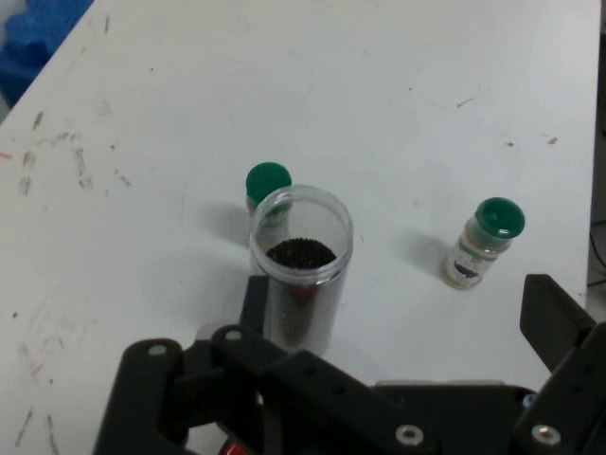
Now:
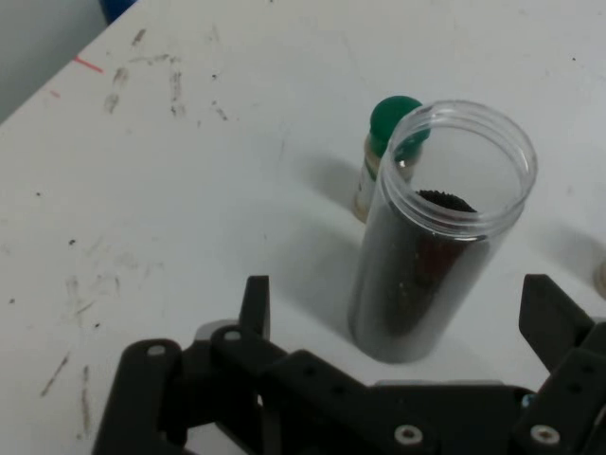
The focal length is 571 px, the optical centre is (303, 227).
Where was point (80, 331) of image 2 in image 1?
[38, 389]
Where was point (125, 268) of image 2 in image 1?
[65, 330]
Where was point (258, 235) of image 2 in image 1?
[174, 281]
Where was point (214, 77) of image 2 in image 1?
[112, 147]
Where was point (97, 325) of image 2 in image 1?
[51, 381]
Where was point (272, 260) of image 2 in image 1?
[190, 300]
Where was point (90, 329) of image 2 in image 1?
[46, 385]
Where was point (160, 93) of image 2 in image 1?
[67, 169]
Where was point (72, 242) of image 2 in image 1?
[15, 314]
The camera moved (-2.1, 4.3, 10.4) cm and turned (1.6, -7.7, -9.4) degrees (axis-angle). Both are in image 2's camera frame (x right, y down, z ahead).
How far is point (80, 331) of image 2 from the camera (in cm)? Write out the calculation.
Match in image 1: (38, 389)
Lens distortion: small
Without the rotation = (38, 389) rotated by (-1.6, 7.7, 9.4) degrees = (102, 360)
Parallax in y = 360 − 331 = 29 px
Pixels from centre = 360 − 227 = 133 px
Depth = (focal length × move down − pixels from centre × move ahead) ÷ parallax = (571 × 4.3 − 133 × 10.4) ÷ 29 = (2455.3 − 1383.2) ÷ 29 = 1072.1 ÷ 29 = 37.0 cm
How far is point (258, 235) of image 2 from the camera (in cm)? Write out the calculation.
Match in image 1: (174, 281)
Lens distortion: small
Without the rotation = (174, 281) rotated by (-1.6, 7.7, 9.4) degrees = (244, 281)
Parallax in y = 281 − 235 = 46 px
Pixels from centre = 281 − 227 = 54 px
Depth = (focal length × move down − pixels from centre × move ahead) ÷ parallax = (571 × 4.3 − 54 × 10.4) ÷ 46 = (2455.3 − 561.6) ÷ 46 = 1893.7 ÷ 46 = 41.2 cm
